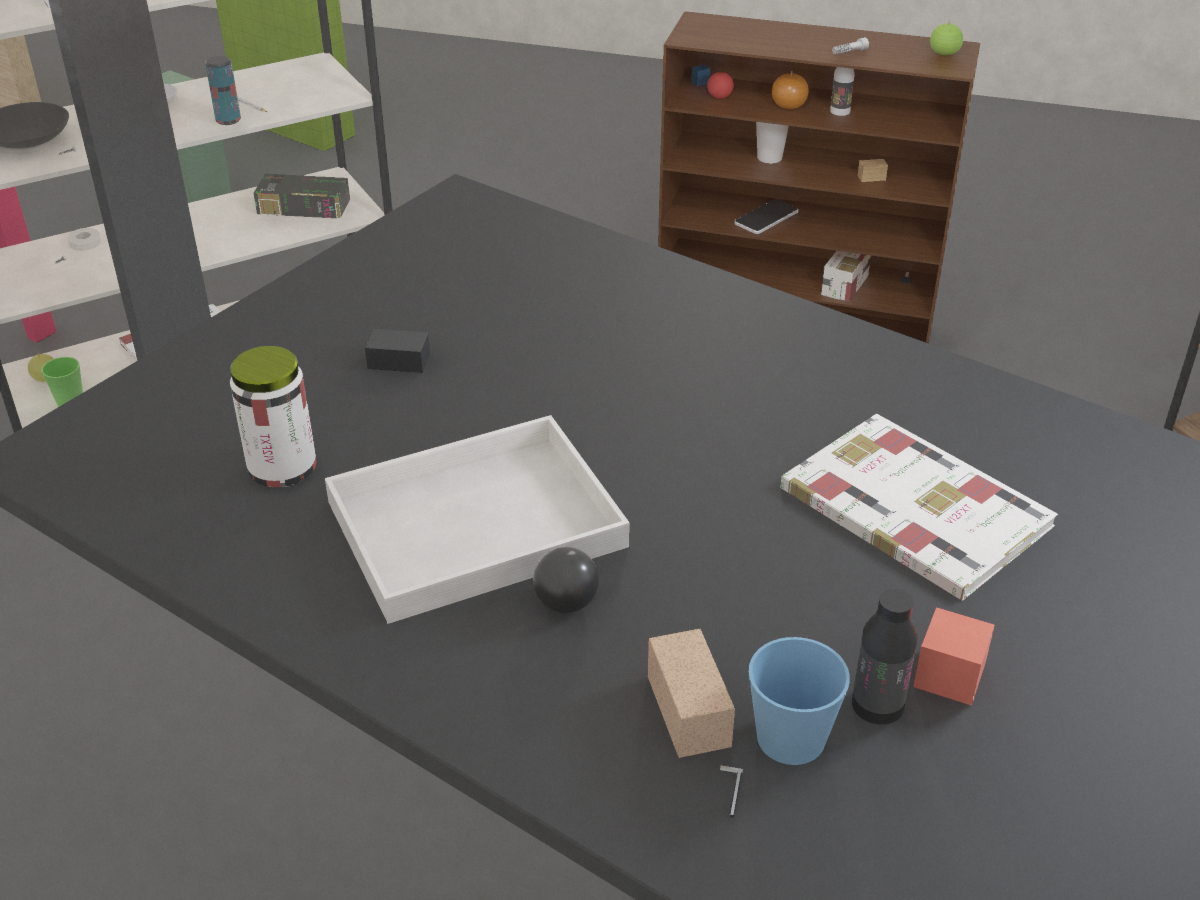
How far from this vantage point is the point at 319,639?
56.04 inches

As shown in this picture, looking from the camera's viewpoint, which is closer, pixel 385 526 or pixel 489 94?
pixel 385 526

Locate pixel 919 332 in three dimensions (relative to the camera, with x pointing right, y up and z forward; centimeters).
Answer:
(77.0, 28.3, 343.4)

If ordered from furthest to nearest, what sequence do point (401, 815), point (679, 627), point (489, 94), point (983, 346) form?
point (489, 94), point (983, 346), point (401, 815), point (679, 627)

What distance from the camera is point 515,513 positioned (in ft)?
5.146

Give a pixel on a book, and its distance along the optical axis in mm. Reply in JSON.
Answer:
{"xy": [919, 505], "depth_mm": 1556}

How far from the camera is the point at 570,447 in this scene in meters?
1.609

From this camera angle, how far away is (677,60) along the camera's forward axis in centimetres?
314.3

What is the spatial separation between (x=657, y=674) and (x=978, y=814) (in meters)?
0.312

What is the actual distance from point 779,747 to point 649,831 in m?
0.141

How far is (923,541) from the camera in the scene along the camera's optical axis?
59.48 inches

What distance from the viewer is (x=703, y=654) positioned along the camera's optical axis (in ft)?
4.372

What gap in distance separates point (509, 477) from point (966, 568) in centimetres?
51.1

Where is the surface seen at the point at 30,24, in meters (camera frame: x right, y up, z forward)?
(-1.068, 0.798, 2.672)

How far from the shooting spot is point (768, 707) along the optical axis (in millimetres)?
1250

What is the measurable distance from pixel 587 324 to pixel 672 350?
0.409 ft

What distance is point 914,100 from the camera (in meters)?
3.126

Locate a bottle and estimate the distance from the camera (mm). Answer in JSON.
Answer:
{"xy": [885, 660], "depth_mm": 1284}

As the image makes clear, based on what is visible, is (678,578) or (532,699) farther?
(678,578)
